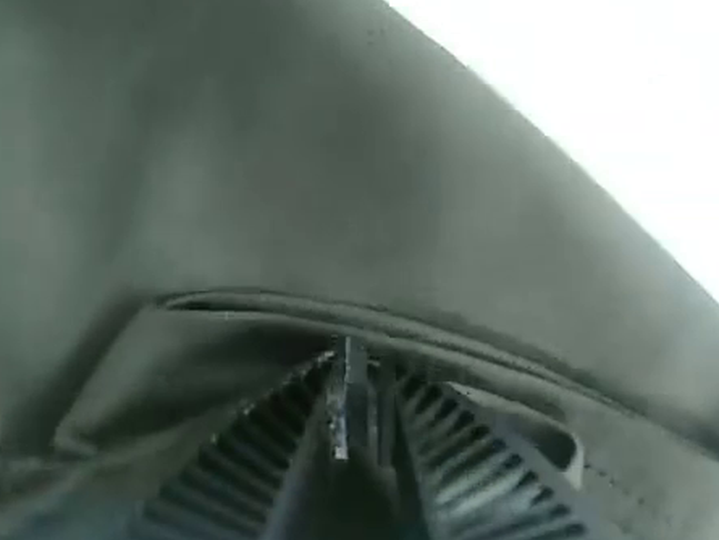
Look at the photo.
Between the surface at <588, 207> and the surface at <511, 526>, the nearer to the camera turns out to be the surface at <511, 526>.
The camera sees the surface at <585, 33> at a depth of 129 millimetres.
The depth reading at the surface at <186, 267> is 134 millimetres.
